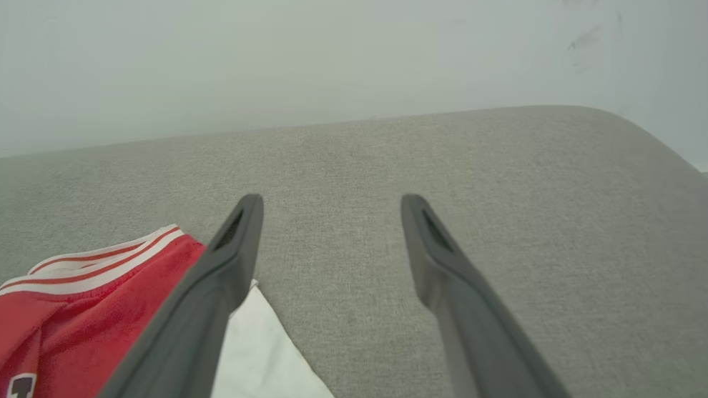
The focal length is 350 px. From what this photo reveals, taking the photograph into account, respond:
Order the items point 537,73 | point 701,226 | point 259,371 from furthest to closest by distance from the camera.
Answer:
1. point 537,73
2. point 701,226
3. point 259,371

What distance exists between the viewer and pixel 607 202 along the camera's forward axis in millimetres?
310

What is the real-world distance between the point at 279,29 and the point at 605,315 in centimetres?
53.8

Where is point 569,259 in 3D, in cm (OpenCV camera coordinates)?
(15.8, 4.4, 26.7)

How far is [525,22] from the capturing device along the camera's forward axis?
549 mm

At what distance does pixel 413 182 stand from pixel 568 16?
438 mm

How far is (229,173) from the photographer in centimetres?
37.4

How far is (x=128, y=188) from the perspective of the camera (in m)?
0.366

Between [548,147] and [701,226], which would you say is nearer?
[701,226]

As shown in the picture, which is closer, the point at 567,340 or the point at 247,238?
the point at 247,238

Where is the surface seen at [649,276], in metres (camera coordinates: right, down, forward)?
(0.206, 0.054, 0.254)

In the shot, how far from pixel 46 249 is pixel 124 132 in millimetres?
414

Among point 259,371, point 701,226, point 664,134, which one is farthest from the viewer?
point 664,134

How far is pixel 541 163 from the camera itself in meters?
0.355

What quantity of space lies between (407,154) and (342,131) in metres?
0.106

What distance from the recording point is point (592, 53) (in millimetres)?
584

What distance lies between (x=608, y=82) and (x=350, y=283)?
0.628 meters

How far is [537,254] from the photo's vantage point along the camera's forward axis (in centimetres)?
27.0

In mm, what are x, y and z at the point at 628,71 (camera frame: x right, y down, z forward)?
(469, -218, 606)

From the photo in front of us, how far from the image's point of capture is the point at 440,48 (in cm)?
56.9

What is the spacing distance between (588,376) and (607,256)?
99 mm

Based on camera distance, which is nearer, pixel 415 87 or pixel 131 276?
pixel 131 276

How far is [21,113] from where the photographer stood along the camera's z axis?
1.981ft
